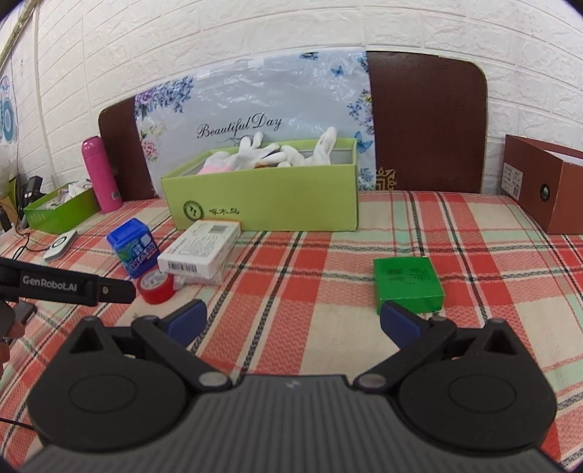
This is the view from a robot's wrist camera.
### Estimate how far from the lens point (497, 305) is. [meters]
0.199 meters or so.

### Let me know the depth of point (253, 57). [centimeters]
Approximately 41.3 centimeters.

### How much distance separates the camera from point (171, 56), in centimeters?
I'd estimate 43.4 centimeters.

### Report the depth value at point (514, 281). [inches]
The camera is 8.6 inches from point (514, 281).

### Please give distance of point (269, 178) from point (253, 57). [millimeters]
Best guess: 273 millimeters.

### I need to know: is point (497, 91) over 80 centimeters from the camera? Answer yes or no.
No.

